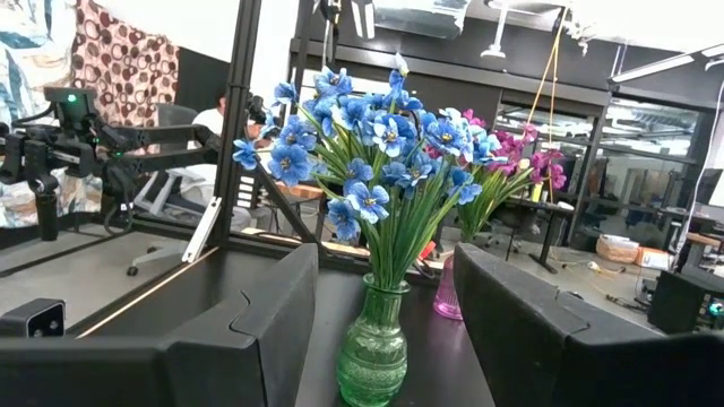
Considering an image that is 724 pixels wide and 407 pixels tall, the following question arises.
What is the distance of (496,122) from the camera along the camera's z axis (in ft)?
15.429

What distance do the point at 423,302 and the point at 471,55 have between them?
4550mm

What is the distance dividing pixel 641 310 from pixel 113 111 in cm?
504.0

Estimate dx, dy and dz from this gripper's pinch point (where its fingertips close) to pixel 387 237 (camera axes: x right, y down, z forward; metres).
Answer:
(0.015, 0.017, 0.231)

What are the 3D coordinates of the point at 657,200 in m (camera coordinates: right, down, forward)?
(3.908, 0.018, 4.763)

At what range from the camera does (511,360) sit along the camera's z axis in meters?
0.075

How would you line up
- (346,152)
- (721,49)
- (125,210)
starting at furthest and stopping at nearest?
(721,49), (125,210), (346,152)

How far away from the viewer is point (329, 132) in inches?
12.98

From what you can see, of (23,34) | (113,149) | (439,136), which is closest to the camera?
(439,136)

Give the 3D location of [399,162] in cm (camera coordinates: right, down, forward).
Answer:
(3.5, -3.2, 32.1)

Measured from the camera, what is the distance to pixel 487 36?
14.856 feet

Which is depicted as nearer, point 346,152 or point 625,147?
point 346,152

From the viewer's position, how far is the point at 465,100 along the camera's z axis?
4.681 metres

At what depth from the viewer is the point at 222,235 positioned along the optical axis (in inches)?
30.95

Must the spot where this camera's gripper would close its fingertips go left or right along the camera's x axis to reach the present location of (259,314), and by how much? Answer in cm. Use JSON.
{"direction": "left", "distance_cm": 2.8}

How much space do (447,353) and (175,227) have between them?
0.634 m

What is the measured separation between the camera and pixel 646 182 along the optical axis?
4.771 meters

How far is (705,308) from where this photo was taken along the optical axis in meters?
2.709

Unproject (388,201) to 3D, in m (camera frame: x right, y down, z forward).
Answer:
(0.024, 0.002, 0.307)

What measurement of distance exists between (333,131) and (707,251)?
410.7cm

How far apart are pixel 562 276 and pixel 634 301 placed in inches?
26.45

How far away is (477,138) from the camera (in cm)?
32.0

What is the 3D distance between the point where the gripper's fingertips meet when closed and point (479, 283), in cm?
2.8

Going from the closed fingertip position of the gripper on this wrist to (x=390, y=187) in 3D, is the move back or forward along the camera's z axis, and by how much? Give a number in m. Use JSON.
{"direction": "forward", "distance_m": 0.219}

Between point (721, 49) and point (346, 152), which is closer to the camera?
point (346, 152)

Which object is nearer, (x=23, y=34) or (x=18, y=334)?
(x=18, y=334)

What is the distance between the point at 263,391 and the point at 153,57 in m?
4.009
